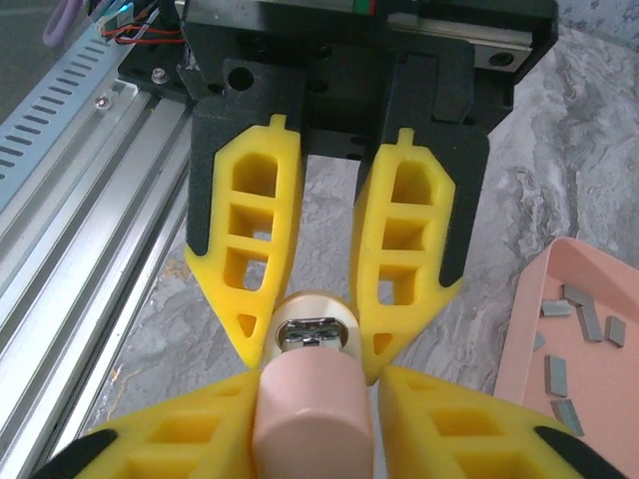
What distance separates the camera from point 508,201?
1.169ft

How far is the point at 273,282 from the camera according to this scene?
0.098 meters

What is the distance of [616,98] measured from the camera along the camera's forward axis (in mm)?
478

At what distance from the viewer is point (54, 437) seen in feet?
0.679

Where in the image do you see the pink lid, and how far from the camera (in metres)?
[312,420], 0.066 metres

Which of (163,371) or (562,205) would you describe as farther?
(562,205)

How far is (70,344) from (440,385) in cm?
22.7

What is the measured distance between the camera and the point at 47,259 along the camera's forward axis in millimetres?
247

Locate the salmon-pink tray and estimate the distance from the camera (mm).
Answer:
(519, 349), 254 mm

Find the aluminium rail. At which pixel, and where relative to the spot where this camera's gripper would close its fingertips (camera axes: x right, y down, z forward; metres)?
(91, 191), offset (-0.164, -0.070, 0.182)

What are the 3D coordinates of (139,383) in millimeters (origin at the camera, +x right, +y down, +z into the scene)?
(-105, 83, 224)

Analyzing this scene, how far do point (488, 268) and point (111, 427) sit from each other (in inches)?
11.95

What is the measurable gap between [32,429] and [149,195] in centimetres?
15.7

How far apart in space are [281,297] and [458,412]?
51 mm

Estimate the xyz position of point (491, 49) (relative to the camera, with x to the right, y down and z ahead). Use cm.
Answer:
(4.4, -4.9, 9.9)

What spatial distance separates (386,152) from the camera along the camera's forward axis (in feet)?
0.302

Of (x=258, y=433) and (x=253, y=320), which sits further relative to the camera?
(x=253, y=320)

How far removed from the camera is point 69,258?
250 mm

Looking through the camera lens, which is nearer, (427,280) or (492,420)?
(492,420)

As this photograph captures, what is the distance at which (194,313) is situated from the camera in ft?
0.819
